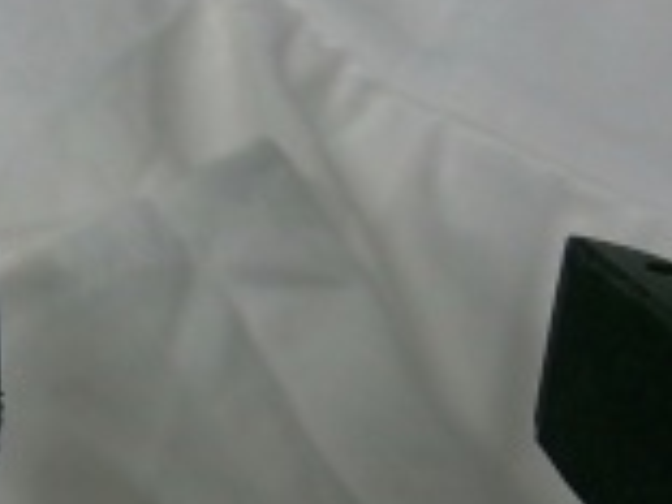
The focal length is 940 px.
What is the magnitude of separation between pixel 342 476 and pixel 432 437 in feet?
0.057

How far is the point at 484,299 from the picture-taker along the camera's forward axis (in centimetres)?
17.9

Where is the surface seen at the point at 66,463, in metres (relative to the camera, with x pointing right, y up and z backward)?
(-0.045, -0.035, -0.151)

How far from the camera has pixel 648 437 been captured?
0.092 meters

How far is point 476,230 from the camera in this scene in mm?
187

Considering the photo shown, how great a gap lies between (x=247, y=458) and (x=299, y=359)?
0.021 metres

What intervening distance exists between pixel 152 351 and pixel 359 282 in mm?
41

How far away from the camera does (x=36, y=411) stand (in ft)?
0.509

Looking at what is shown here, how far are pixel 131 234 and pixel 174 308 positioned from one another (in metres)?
0.018

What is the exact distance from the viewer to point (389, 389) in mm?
167

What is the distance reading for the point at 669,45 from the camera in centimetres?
21.6

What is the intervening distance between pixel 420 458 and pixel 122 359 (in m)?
0.054

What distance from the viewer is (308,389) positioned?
165 millimetres

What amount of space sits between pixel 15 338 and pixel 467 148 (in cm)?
9.8

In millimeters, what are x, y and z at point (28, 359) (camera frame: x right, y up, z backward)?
(-55, -19, -160)

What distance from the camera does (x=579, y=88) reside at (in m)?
0.208

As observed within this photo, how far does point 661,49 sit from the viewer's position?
0.215 metres

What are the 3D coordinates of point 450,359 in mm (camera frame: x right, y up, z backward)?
(19, -19, -172)
